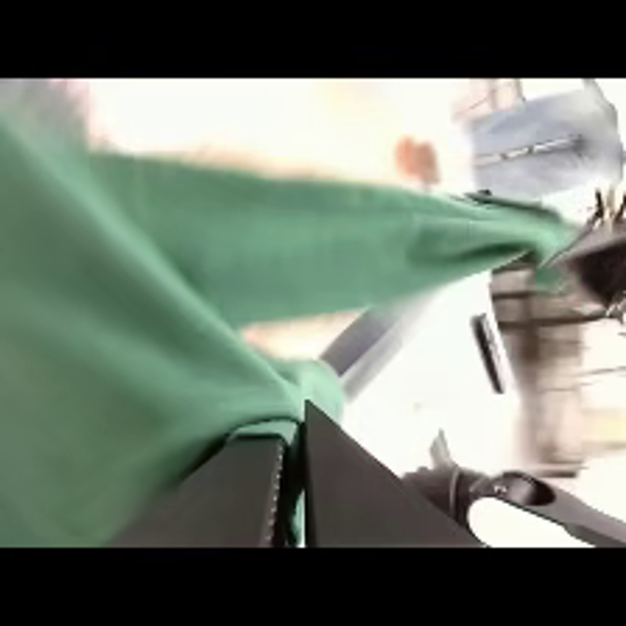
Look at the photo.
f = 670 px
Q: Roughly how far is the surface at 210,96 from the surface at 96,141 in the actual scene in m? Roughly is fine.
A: 0.14 m
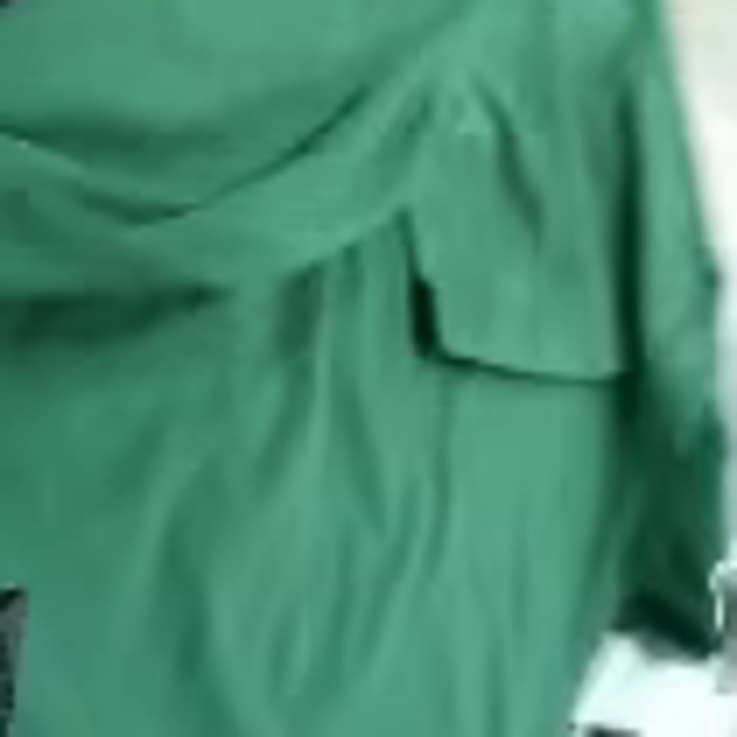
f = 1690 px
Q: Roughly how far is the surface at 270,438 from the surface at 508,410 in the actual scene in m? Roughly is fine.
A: 0.16 m
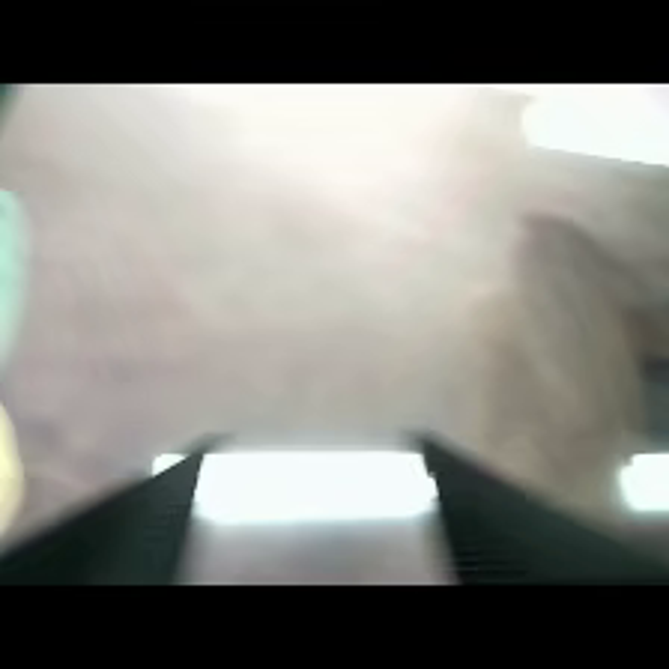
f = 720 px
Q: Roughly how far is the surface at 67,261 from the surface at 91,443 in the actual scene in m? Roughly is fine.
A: 0.12 m
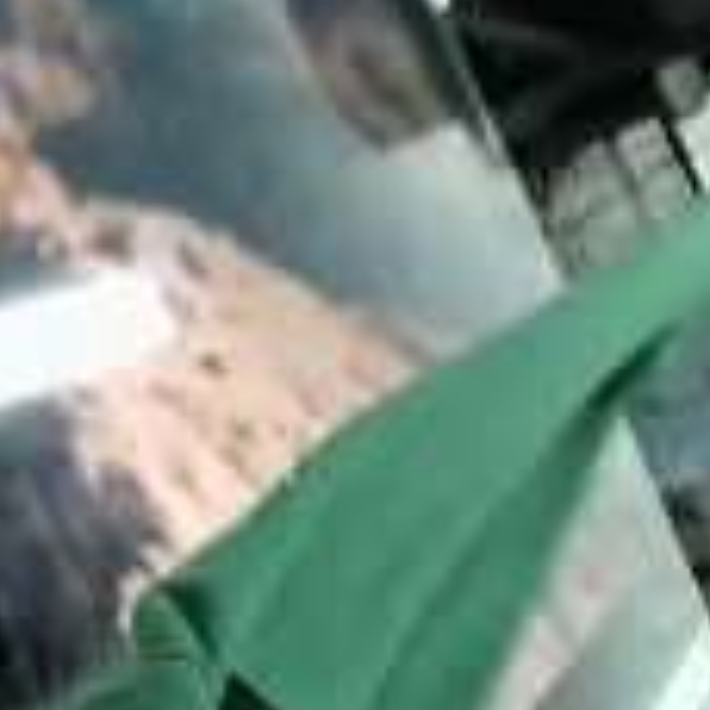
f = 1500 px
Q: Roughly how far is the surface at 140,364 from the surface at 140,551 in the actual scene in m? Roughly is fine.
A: 0.09 m
